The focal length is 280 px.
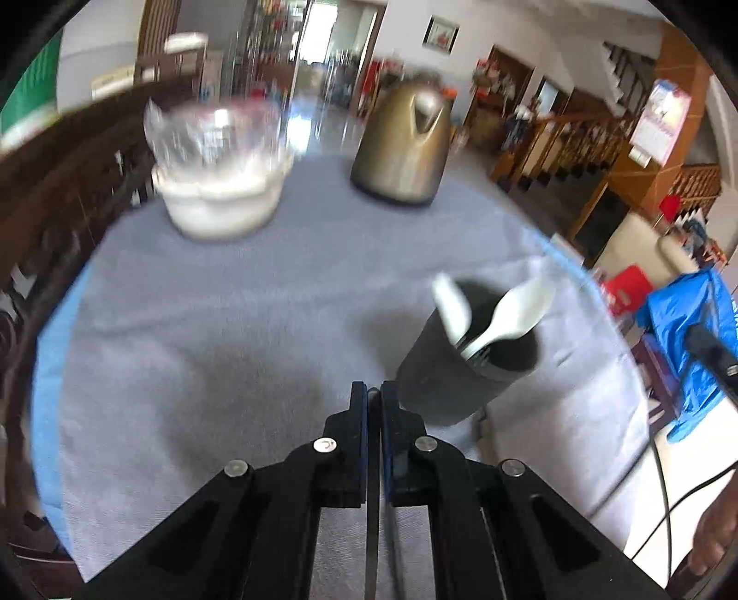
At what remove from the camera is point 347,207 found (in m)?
0.412

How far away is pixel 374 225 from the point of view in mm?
395

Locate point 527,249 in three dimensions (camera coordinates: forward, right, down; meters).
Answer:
(0.476, 0.309, -0.129)

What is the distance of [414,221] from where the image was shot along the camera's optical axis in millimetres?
430

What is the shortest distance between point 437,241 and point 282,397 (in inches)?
12.47

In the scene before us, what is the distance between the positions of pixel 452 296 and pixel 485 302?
0.118ft

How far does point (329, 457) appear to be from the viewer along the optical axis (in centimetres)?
6.9

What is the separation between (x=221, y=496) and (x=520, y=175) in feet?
11.402

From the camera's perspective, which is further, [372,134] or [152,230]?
[372,134]

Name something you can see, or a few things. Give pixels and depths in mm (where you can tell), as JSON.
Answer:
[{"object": "thin dark chopstick", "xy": [372, 508]}, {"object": "dark cup", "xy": [466, 365], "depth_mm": 161}, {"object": "grey cloth", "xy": [231, 323], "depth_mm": 239}]

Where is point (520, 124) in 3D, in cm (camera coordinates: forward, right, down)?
(215.5, 160.6, -202.8)

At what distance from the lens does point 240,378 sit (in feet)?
0.688

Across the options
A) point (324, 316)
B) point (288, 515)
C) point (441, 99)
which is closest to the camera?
point (288, 515)

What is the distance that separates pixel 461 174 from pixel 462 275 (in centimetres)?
286.6

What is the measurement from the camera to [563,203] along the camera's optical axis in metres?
2.264

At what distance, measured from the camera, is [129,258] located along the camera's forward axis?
0.824 feet

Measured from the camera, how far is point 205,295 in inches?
9.86

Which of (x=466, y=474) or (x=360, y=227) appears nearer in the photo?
(x=466, y=474)
